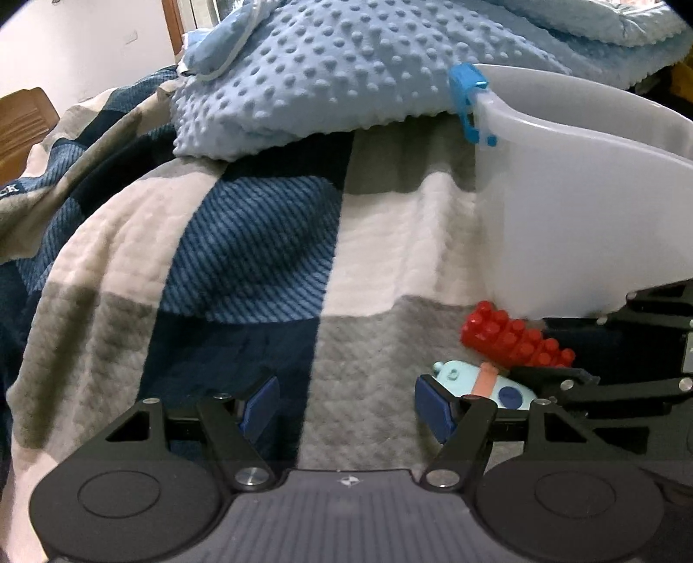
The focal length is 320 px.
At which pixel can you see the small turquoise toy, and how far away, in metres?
[480, 383], 0.159 metres

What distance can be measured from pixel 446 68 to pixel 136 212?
0.989ft

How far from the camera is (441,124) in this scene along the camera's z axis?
28.6cm

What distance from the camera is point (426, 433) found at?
15.4 cm

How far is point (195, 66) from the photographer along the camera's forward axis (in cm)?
23.8

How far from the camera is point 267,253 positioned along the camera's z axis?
0.787ft

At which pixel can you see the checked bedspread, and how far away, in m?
(242, 242), 0.231 m

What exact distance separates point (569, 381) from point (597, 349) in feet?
0.202

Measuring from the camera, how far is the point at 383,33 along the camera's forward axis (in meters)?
0.206

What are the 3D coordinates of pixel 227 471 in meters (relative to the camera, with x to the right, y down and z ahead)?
(-0.026, 0.037, 0.062)

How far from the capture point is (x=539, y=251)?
151mm

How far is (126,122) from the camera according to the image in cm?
32.8

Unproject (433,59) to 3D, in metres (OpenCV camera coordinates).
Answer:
(0.078, -0.221, 0.217)

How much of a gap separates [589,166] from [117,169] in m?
0.480

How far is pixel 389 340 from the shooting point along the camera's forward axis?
7.58 inches

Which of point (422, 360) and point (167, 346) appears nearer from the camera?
point (422, 360)

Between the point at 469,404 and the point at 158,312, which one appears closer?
the point at 469,404

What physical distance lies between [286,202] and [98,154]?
31.5 centimetres

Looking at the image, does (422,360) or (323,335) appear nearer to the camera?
(422,360)
